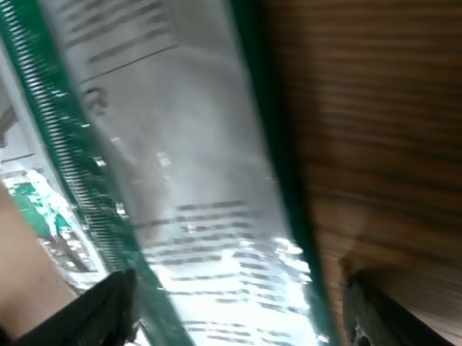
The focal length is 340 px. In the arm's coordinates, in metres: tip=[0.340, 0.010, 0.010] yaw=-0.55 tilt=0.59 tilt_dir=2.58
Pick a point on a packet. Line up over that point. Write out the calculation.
Packet: pixel (165, 170)
Where the gripper would land: (257, 266)
Offset right in the image ≈ -0.032 m
Offset up in the image ≈ 0.027 m
Image right, in the arm's axes = (cos(yaw), sin(yaw)) = (cos(-0.55), sin(-0.55)) = (0.853, -0.523)
Image up, in the arm's axes = (-sin(yaw), cos(yaw)) = (0.523, 0.853)
Move = offset right × image right + offset up × image up = -0.032 × (0.853, -0.523) + 0.027 × (0.523, 0.853) = (-0.013, 0.040) m
Goal = tip + move = (0.340, 0.010) + (-0.013, 0.040) = (0.327, 0.050) m
Length of the move = √((-0.013)² + 0.040²) = 0.042 m
Lined up to begin with (within 0.02 m)? 0.042 ≥ 0.02, so no
